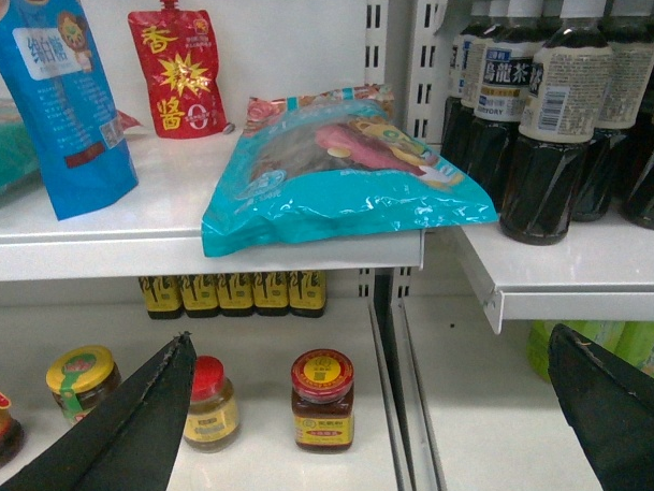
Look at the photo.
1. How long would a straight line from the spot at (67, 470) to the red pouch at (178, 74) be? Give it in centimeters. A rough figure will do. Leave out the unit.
57
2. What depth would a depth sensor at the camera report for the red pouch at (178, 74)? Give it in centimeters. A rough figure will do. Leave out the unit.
55
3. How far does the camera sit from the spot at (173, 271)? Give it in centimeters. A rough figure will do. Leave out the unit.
33
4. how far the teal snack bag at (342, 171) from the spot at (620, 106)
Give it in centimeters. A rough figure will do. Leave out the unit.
28
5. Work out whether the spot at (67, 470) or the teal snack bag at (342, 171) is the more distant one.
teal snack bag at (342, 171)
